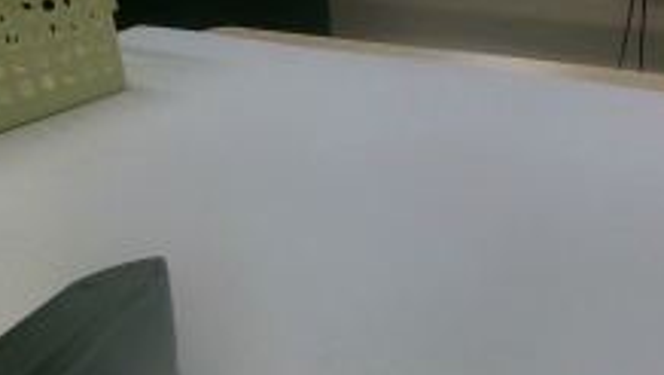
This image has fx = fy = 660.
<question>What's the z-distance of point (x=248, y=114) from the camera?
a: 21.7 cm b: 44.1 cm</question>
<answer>b: 44.1 cm</answer>
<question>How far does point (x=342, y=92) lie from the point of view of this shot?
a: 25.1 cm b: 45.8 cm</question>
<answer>b: 45.8 cm</answer>
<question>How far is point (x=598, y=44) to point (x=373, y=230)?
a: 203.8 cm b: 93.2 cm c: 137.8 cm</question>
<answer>c: 137.8 cm</answer>
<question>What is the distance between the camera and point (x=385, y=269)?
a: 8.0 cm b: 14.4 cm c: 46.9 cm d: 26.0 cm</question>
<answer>d: 26.0 cm</answer>
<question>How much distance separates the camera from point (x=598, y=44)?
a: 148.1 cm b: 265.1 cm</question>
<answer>a: 148.1 cm</answer>
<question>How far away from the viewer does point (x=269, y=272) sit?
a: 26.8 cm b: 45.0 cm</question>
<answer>a: 26.8 cm</answer>
